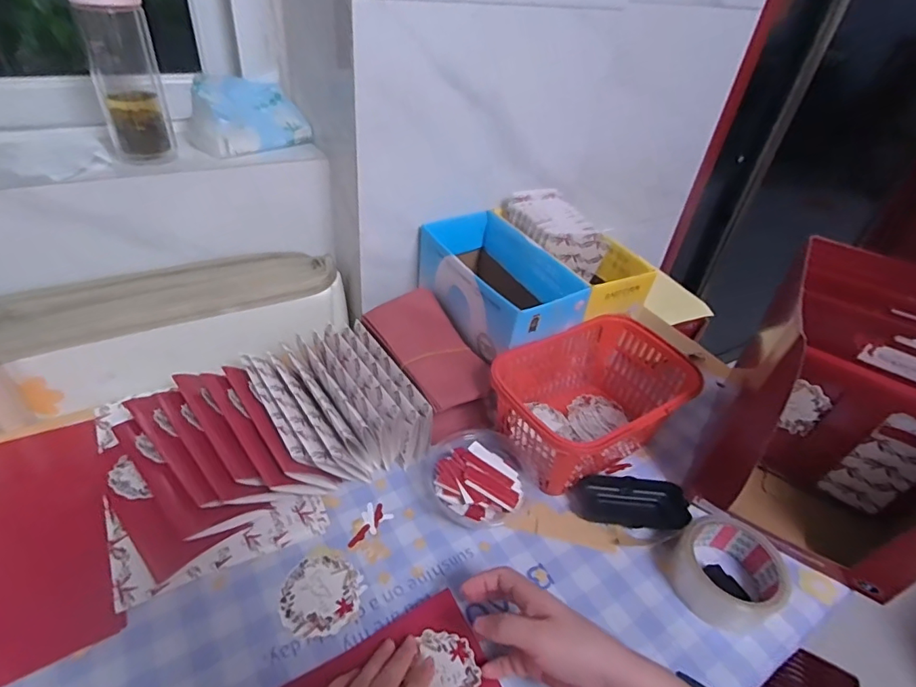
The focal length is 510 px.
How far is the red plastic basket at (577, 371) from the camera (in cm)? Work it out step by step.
Edges: (518, 457), (678, 350)
Real size ≈ 22.4 cm
Size in the image = √((678 − 518)² + (457 − 350)²) = 192 px
Depth = focal length × real size / size in the image = 510 × 22.4 / 192 = 59.5 cm
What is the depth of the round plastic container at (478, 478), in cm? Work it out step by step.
Edges: (478, 432), (478, 524)
Real size ≈ 10.0 cm
Size in the image = 524 − 432 = 92 px
Depth = focal length × real size / size in the image = 510 × 10.0 / 92 = 55.4 cm
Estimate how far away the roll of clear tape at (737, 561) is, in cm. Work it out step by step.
Edges: (688, 525), (776, 613)
Real size ≈ 11.9 cm
Size in the image = √((776 − 688)² + (613 − 525)²) = 124 px
Depth = focal length × real size / size in the image = 510 × 11.9 / 124 = 48.9 cm
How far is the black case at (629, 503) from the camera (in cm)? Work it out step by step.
Edges: (567, 497), (688, 507)
Real size ≈ 13.1 cm
Size in the image = √((688 − 567)² + (507 − 497)²) = 121 px
Depth = focal length × real size / size in the image = 510 × 13.1 / 121 = 55.2 cm
